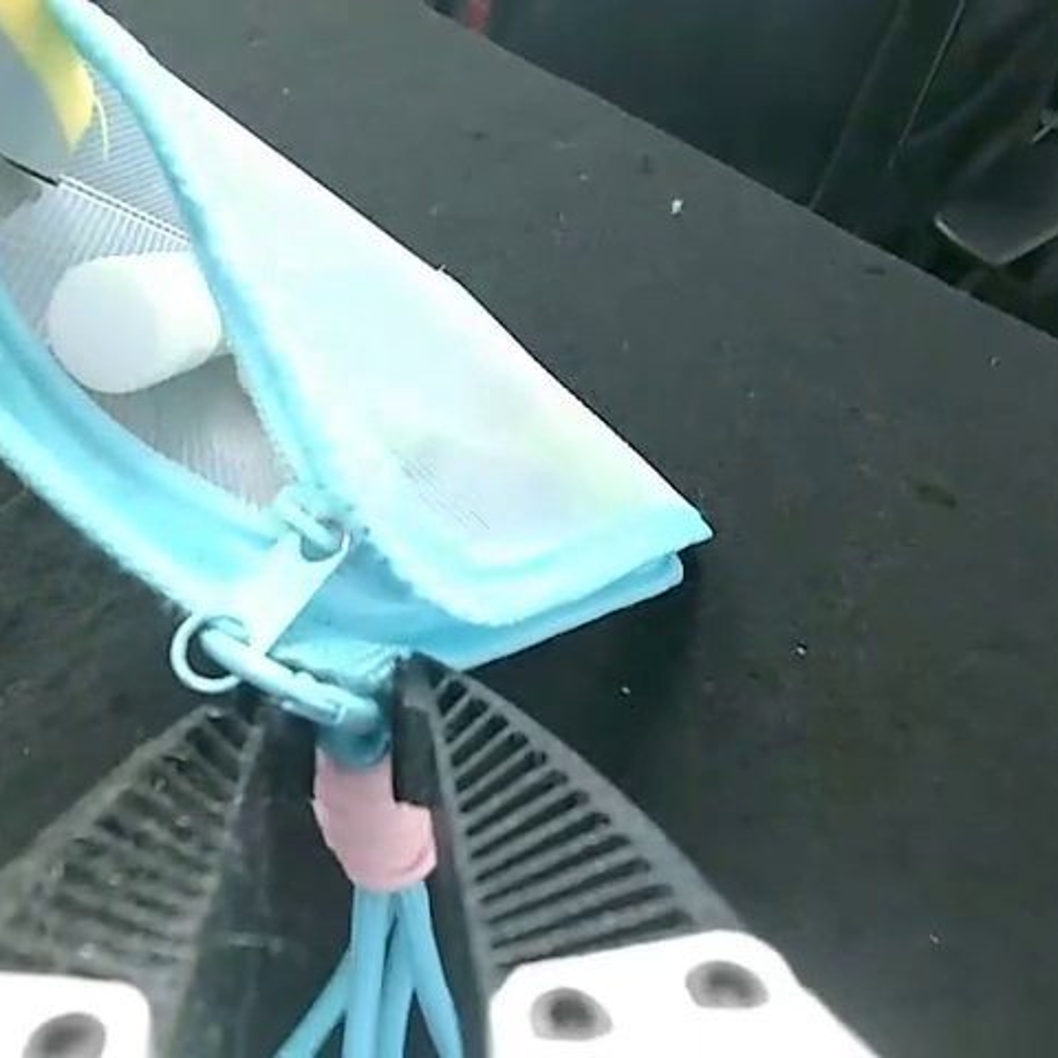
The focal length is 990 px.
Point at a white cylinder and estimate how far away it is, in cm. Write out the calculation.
Pixel: (133, 325)
Opposite edges: (105, 258), (155, 383)
Size in pixels = sqrt((155 - 105)^2 + (383 - 258)^2) = 135 px
True size ≈ 2.2 cm
Distance = focal length * true size / size in pixels = 990 * 2.2 / 135 = 16.1 cm
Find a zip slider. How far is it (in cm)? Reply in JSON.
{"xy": [305, 530], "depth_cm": 13.4}
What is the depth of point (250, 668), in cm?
12.2
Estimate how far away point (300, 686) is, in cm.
12.3
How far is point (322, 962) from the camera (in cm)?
20.4
